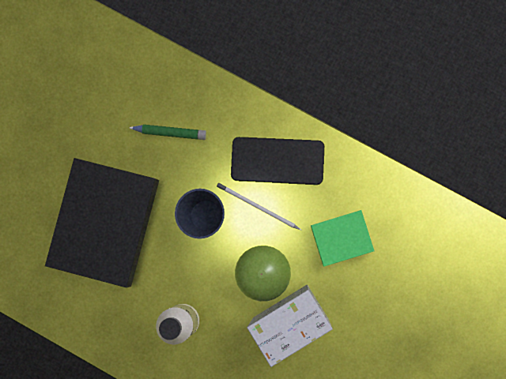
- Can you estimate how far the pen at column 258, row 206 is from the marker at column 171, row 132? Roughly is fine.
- Approximately 0.2 meters.
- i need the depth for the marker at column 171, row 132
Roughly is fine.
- Approximately 1.3 meters.
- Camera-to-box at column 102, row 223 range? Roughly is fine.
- Approximately 1.2 meters.
